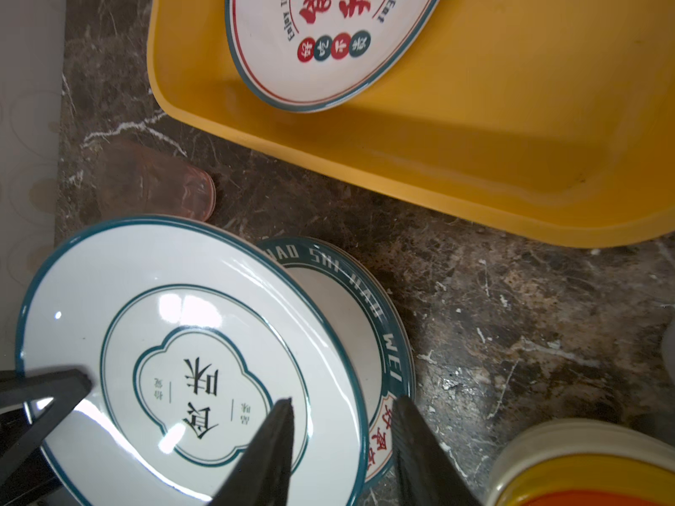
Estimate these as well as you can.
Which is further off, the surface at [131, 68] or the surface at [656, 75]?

The surface at [131, 68].

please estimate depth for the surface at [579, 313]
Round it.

17 centimeters.

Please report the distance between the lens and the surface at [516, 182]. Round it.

18 centimeters.

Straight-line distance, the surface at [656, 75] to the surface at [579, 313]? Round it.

13 centimeters.

